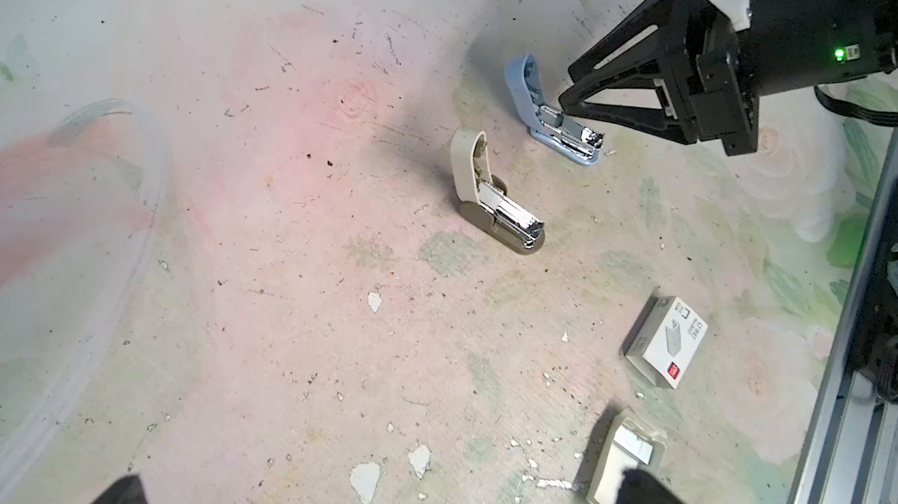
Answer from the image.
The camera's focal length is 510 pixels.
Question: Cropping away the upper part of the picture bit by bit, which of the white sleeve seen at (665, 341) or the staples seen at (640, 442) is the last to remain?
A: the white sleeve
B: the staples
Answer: B: the staples

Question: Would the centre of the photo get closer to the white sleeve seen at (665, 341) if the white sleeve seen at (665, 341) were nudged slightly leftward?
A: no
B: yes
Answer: B: yes

